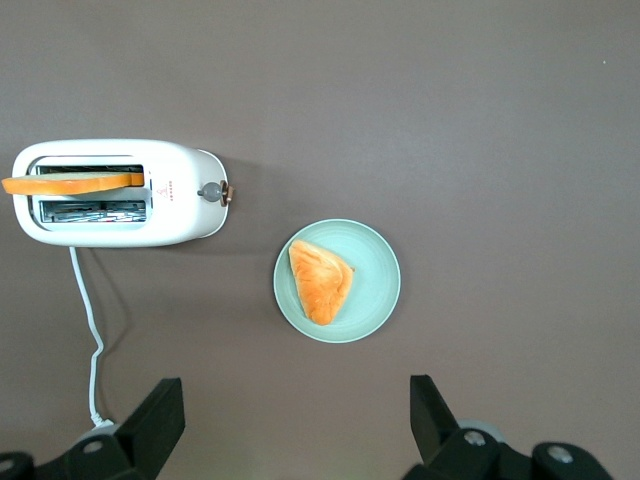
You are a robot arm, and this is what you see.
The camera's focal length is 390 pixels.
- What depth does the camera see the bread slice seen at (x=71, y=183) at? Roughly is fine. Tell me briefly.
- Around 392 millimeters.
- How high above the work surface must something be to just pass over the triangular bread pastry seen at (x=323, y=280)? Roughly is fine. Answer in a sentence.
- It reaches 46 millimeters.
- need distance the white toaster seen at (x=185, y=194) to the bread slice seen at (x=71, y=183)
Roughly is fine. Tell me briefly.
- Around 115 millimeters, point to point.
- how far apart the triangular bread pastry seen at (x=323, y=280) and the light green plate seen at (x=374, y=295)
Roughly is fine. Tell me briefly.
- ~97 millimeters
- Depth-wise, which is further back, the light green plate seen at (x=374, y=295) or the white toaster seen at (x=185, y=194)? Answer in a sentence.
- The more distant is the light green plate.
